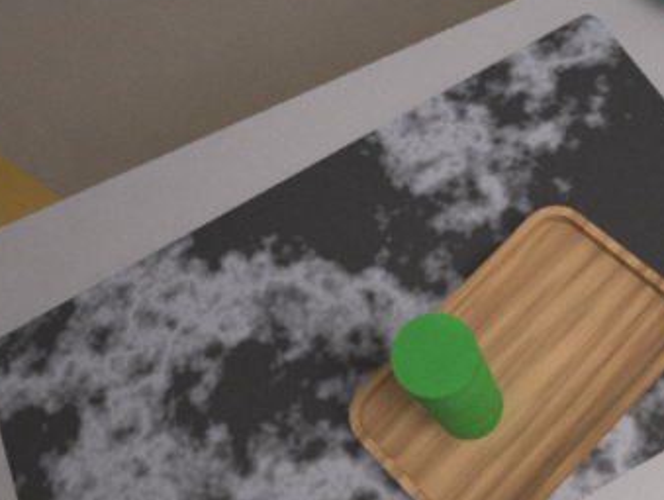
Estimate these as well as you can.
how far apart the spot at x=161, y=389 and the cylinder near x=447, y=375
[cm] 17
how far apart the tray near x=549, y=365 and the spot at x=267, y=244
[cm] 15
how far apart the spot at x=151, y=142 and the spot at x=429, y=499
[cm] 69
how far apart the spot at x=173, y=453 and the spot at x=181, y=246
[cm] 10
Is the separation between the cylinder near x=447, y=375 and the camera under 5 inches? no
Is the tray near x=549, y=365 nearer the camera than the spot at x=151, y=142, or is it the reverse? tray near x=549, y=365
